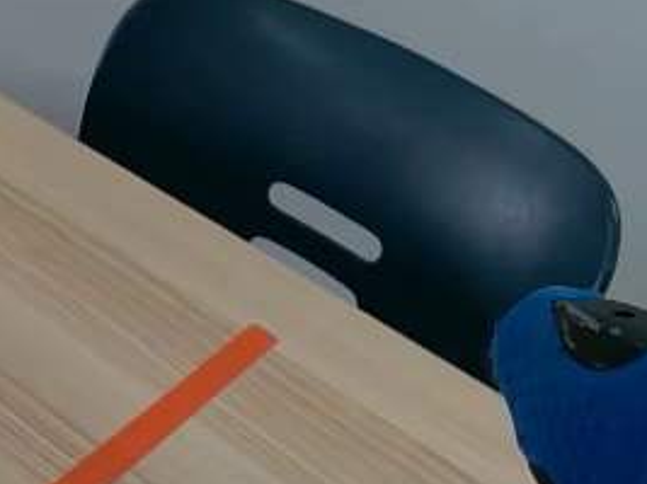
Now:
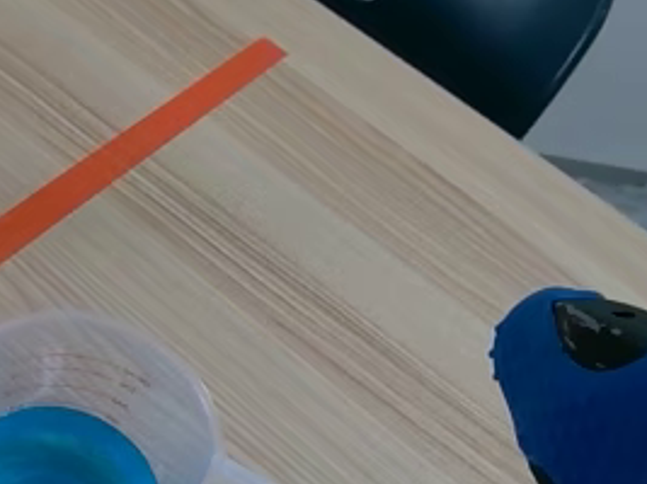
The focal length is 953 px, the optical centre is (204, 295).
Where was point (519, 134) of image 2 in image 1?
hidden
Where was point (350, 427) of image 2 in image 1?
out of view
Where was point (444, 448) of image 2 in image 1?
out of view
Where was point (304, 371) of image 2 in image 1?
out of view
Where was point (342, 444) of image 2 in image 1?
out of view
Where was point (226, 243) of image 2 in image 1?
out of view
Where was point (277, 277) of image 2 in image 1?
out of view
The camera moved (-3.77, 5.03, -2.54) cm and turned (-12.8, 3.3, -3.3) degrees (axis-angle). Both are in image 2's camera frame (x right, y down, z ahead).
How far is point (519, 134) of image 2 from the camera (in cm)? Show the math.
In image 1: hidden, so can't triangulate
Depth ≈ 69.7 cm
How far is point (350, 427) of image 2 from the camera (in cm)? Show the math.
In image 1: out of view, so can't triangulate
Depth ≈ 43.3 cm
